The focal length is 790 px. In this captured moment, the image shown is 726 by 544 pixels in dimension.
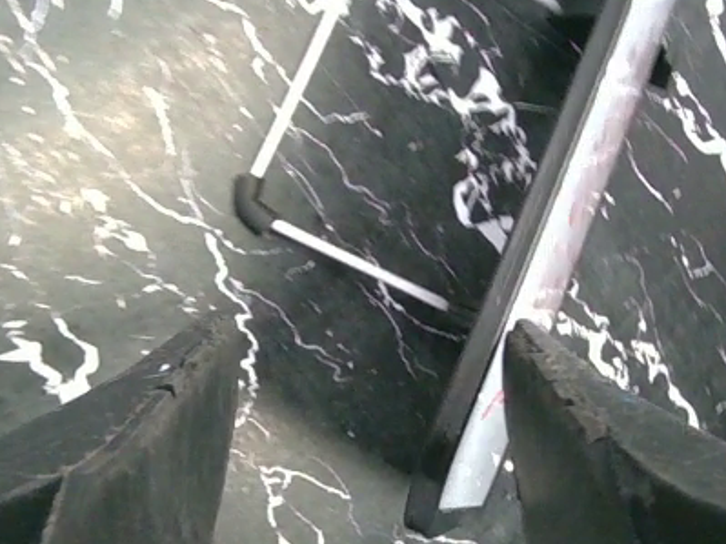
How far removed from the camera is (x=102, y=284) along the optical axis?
0.987 feet

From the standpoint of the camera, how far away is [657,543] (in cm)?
6.7

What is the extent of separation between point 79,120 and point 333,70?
0.351ft

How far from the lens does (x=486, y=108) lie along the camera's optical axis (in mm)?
365

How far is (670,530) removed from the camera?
64 mm

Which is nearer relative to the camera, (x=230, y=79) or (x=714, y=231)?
(x=230, y=79)

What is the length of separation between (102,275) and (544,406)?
0.229m

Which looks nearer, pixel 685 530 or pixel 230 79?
pixel 685 530

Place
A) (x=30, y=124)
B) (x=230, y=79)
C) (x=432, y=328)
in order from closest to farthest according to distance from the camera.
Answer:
(x=30, y=124), (x=230, y=79), (x=432, y=328)

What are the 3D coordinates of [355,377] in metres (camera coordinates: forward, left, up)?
(0.339, 0.003, -0.045)

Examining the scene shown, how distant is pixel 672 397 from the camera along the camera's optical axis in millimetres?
406

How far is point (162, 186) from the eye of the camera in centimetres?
31.0

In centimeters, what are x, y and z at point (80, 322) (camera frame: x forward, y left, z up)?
(29.8, 10.6, -1.9)

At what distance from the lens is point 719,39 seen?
42.3 cm

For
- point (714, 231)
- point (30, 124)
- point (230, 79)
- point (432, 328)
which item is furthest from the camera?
point (714, 231)

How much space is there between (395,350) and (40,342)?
0.144 meters

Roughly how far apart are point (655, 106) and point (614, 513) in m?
0.368

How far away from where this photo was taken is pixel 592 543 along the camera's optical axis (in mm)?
87

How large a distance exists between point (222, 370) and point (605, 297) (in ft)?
0.955

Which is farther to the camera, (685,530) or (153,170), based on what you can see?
(153,170)

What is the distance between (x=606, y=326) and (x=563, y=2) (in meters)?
0.162

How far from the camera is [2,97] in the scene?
0.944 feet

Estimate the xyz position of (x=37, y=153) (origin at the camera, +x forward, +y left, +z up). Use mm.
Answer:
(292, 121, 44)
